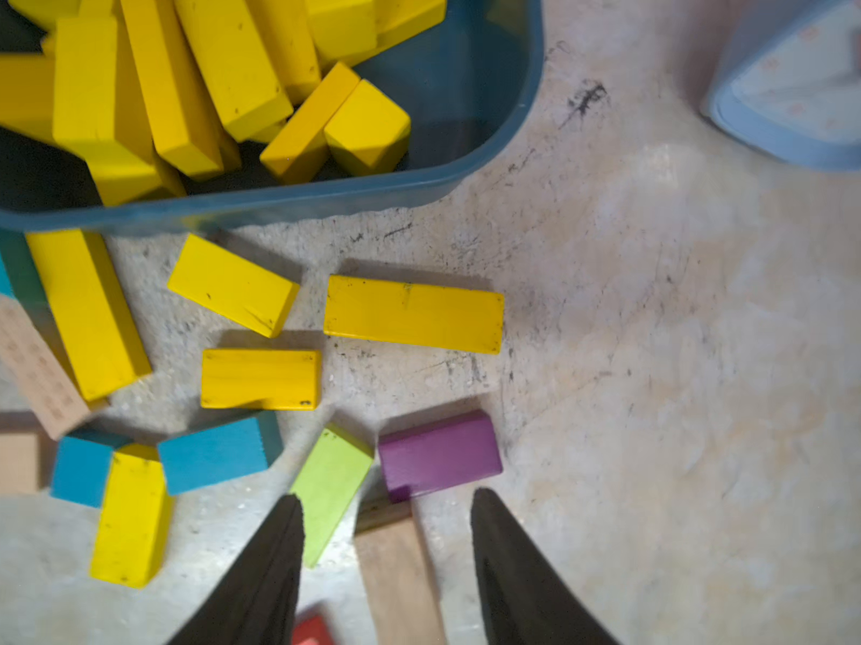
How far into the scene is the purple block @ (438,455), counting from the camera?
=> The purple block @ (438,455) sits about 18.2 centimeters away.
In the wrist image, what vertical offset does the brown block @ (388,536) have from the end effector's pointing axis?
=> 7.0 centimeters down in the tool frame.
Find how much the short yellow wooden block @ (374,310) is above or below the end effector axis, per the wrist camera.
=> Shift 0.8 centimeters up to line up.
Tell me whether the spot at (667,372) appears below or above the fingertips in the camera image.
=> The spot at (667,372) appears above the fingertips in the camera image.
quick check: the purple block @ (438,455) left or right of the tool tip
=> Looks like right.
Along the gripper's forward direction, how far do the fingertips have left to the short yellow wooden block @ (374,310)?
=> 10.4 centimeters forward.
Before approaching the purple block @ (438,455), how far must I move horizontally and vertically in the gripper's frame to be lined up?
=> To line the gripper up with the purple block @ (438,455) in its own frame, it should move 2.7 centimeters right and 5.2 centimeters down.
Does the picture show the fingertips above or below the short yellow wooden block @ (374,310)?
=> In the picture, the fingertips are below the short yellow wooden block @ (374,310).
